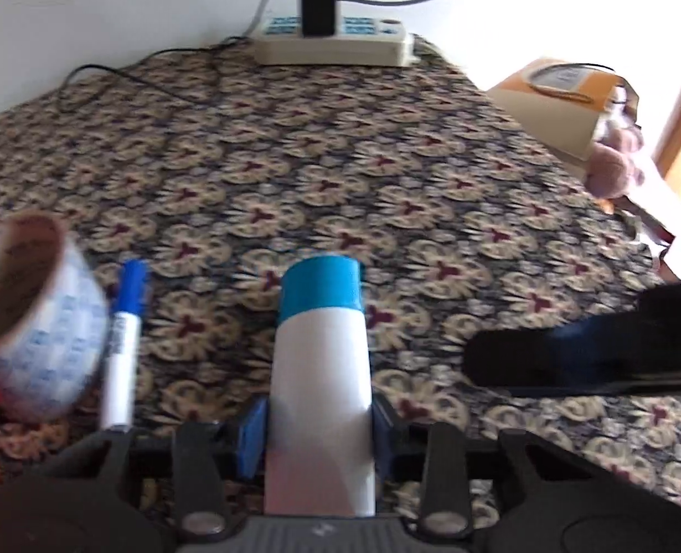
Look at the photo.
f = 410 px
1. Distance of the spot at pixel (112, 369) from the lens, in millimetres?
The depth is 150mm.
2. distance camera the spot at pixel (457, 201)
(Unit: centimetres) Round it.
The camera is 25cm from the spot at pixel (457, 201).
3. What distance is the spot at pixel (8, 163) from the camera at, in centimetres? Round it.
I'd say 28cm.
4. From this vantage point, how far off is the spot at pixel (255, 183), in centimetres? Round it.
Its depth is about 25cm.
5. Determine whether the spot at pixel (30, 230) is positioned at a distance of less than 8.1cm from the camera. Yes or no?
no
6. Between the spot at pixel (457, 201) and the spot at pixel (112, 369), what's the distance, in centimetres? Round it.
Somewhere around 21cm.
